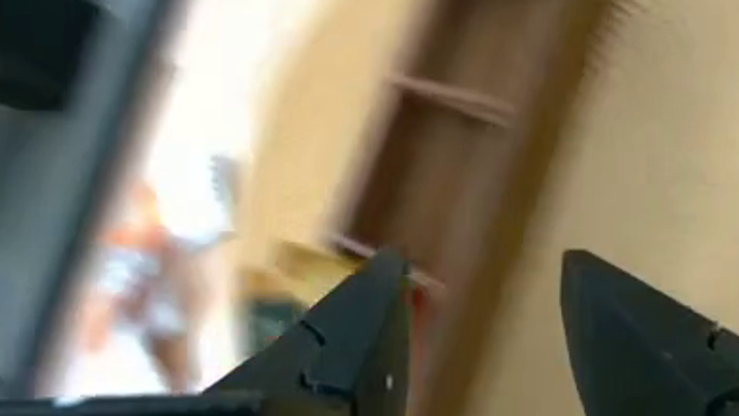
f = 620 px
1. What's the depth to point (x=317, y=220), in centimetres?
~36.9cm.
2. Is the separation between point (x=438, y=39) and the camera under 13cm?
No.
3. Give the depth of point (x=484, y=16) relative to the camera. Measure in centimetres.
~29.6cm.
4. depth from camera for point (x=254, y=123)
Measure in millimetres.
~431mm.
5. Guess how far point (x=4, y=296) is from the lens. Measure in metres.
~2.675m.
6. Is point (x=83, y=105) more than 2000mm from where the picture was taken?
Yes.
